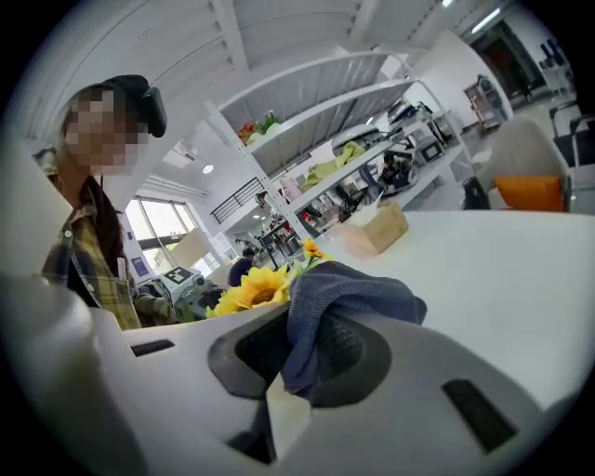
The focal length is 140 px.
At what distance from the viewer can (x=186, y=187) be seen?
4770mm

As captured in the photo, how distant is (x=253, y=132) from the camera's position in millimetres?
756

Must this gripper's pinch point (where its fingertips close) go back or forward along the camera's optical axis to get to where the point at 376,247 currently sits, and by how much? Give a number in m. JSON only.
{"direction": "forward", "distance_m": 0.208}

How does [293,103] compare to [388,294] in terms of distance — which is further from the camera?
[293,103]

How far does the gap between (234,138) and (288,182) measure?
42.8cm

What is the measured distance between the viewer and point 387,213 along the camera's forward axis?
305mm

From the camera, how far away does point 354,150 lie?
0.780m

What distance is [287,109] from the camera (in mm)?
1080

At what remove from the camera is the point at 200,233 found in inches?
110.75

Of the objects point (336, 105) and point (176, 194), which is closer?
point (336, 105)

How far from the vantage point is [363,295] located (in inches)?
3.34

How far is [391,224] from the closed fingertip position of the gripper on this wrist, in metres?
0.315

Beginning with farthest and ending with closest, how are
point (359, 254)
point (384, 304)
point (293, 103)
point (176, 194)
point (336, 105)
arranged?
point (176, 194)
point (293, 103)
point (336, 105)
point (359, 254)
point (384, 304)

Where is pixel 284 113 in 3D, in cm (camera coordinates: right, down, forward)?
(-16.3, -117.5, 112.4)

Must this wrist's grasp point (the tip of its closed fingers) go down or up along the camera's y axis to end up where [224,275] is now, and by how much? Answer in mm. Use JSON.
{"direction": "down", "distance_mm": 933}

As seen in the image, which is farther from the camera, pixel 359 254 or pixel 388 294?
pixel 359 254

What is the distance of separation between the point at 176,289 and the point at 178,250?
3.730 metres

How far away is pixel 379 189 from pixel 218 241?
500.7 centimetres

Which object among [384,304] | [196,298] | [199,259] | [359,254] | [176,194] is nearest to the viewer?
[384,304]

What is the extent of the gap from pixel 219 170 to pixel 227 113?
6615mm

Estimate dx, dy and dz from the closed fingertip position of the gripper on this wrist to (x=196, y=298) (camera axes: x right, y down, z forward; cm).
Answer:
(-22.0, 8.9, 13.9)

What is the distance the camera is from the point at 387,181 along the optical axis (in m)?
1.073

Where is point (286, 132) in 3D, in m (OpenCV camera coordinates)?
(-0.091, -0.625, 0.755)

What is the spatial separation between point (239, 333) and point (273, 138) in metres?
0.924

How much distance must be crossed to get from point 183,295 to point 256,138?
867 millimetres

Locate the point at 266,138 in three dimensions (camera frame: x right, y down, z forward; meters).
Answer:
(-0.205, -0.551, 0.714)

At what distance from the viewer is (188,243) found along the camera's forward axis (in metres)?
2.763
